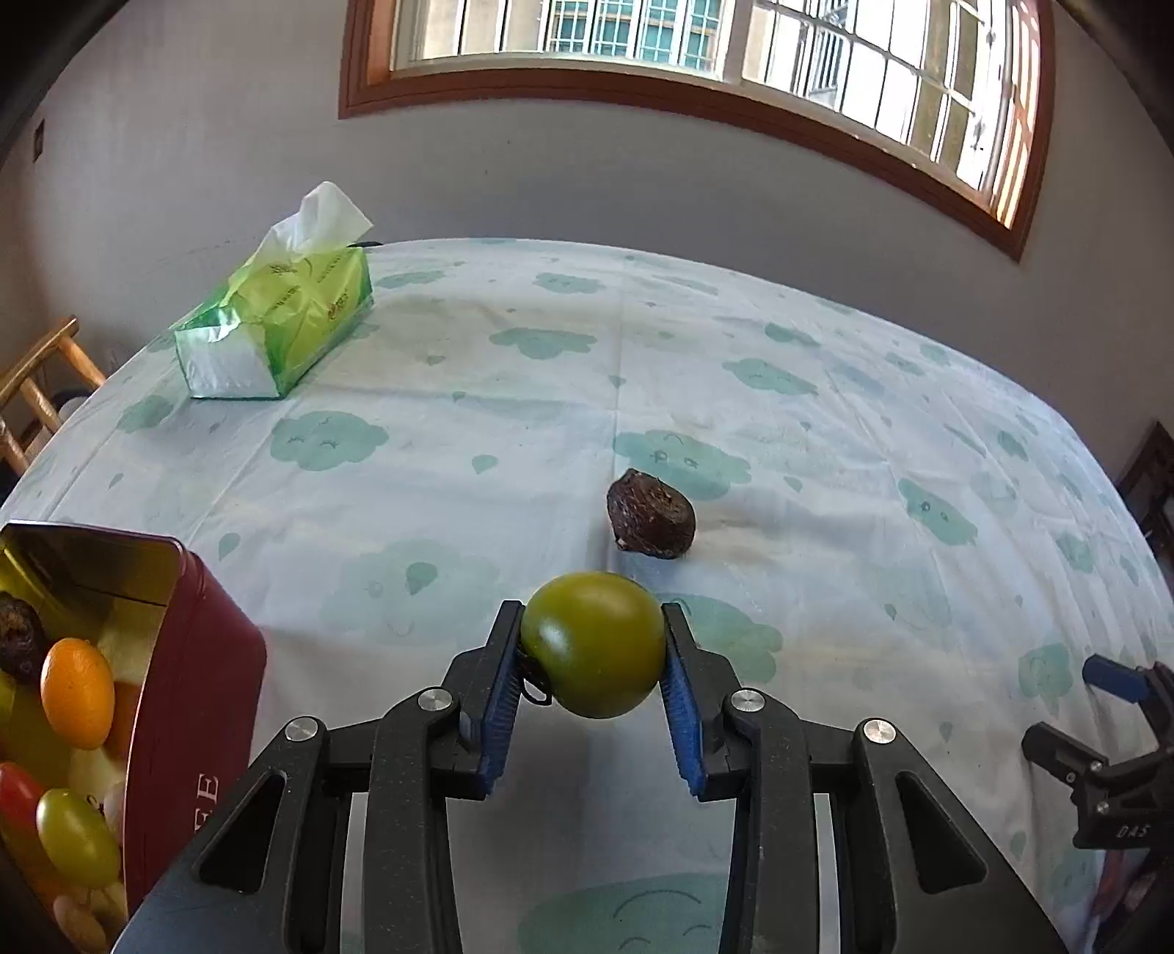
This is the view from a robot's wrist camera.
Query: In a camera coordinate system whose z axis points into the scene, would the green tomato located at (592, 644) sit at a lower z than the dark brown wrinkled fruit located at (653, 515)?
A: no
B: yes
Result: B
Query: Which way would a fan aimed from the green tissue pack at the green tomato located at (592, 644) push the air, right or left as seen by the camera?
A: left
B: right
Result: B
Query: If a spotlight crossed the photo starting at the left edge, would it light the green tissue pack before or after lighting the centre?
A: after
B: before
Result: B
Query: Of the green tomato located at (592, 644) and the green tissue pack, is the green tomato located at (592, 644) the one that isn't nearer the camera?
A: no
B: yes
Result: A
